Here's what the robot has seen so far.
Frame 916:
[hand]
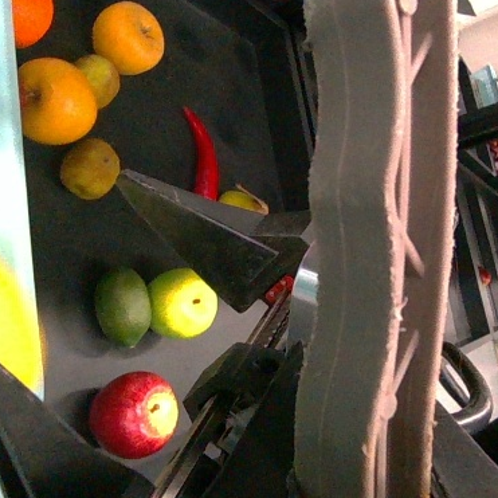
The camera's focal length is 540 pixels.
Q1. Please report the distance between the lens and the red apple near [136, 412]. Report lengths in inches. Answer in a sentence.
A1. The red apple near [136, 412] appears at a camera distance of 19.2 inches.

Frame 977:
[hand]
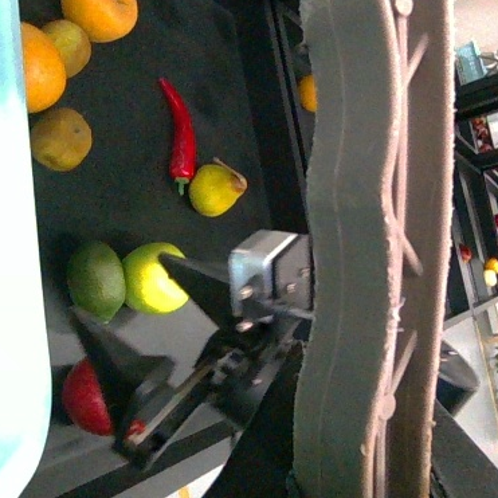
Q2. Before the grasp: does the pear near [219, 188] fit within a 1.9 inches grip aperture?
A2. No.

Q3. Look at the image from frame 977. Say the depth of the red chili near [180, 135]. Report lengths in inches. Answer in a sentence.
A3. The depth of the red chili near [180, 135] is 28.5 inches.

